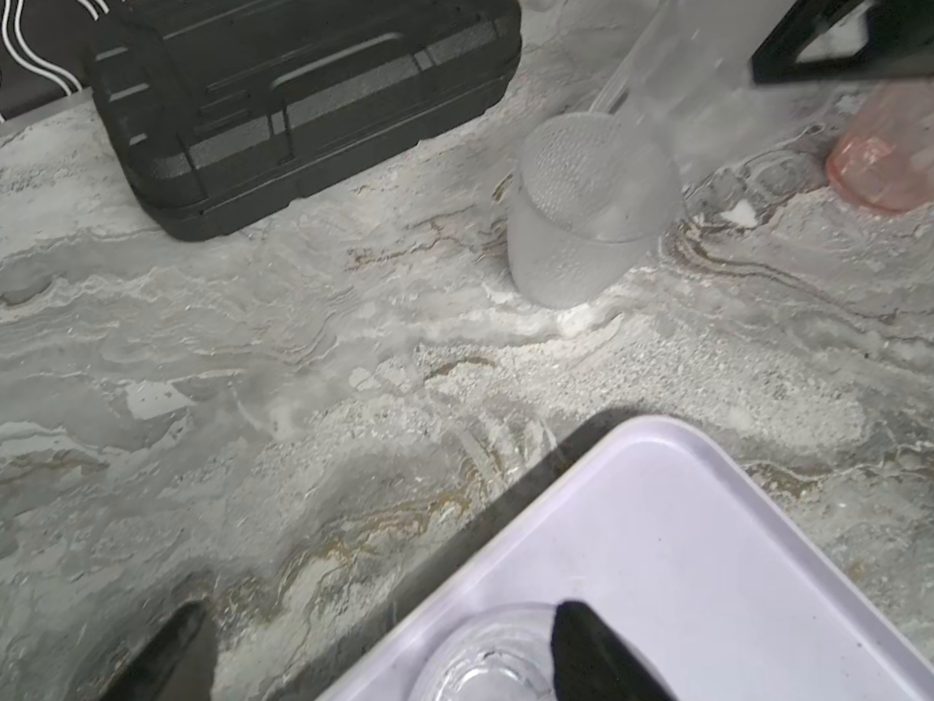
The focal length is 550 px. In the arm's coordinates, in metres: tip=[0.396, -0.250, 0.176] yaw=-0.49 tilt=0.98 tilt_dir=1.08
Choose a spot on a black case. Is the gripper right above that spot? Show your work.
Black case: pixel (272, 73)
Spot straight below the gripper: (388, 642)
Error right in the image ≈ -0.062 m
Error up in the image ≈ 0.249 m
Image right, in the arm's axes = (cos(yaw), sin(yaw)) = (cos(-0.49), sin(-0.49)) = (0.882, -0.471)
Image up, in the arm's axes = (-sin(yaw), cos(yaw)) = (0.471, 0.882)
Move = error right * image right + error up * image up = -0.062 * (0.882, -0.471) + 0.249 * (0.471, 0.882) = (0.063, 0.249) m
Target = tip + move = (0.396, -0.250) + (0.063, 0.249) = (0.459, -0.001) m
Distance to move = sqrt(0.063^2 + 0.249^2) = 0.257 m
Lined up (within 0.02 m)? 0.257 >= 0.02, so no
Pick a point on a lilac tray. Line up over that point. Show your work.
Lilac tray: pixel (656, 537)
Spot straight below the gripper: (388, 642)
Error right in the image ≈ 0.124 m
Error up in the image ≈ 0.040 m
Image right, in the arm's axes = (cos(yaw), sin(yaw)) = (cos(-0.49), sin(-0.49)) = (0.882, -0.471)
Image up, in the arm's axes = (-sin(yaw), cos(yaw)) = (0.471, 0.882)
Move = error right * image right + error up * image up = 0.124 * (0.882, -0.471) + 0.040 * (0.471, 0.882) = (0.128, -0.023) m
Target = tip + move = (0.396, -0.250) + (0.128, -0.023) = (0.524, -0.273) m
Distance to move = sqrt(0.128^2 + (-0.023)^2) = 0.130 m
Lined up to begin with (within 0.02 m)? 0.130 >= 0.02, so no
